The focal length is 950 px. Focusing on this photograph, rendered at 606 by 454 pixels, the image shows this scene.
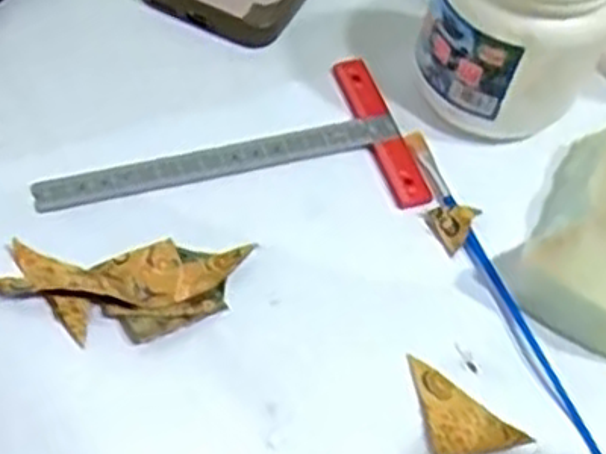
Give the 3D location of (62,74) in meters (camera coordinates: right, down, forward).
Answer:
(-0.114, -0.073, 0.448)

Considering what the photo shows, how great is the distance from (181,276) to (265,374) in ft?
0.181

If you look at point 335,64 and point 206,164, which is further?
point 335,64

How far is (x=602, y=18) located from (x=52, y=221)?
244 mm

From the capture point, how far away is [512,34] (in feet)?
1.324

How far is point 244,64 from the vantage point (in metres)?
0.470

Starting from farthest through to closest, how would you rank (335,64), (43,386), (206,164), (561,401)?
(335,64) → (206,164) → (561,401) → (43,386)

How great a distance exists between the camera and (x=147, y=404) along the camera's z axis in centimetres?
35.5

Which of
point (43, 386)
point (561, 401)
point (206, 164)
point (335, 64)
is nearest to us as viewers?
point (43, 386)

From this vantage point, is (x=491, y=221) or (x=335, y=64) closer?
(x=491, y=221)

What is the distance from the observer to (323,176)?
43.5 centimetres

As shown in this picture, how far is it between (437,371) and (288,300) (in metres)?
0.066

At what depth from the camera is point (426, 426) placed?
1.211 ft

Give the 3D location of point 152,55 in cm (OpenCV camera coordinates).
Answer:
(-7.4, -8.4, 46.2)

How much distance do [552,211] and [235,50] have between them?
0.169 metres

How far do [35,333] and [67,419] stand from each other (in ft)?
0.123

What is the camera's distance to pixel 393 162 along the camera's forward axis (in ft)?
1.447

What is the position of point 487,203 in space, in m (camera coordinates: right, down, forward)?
(0.082, -0.010, 0.437)

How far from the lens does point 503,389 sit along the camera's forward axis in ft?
1.261

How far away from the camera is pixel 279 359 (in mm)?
380

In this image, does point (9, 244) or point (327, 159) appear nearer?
point (9, 244)

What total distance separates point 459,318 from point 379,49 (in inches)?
6.07

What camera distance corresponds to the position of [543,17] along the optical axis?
39.8 centimetres
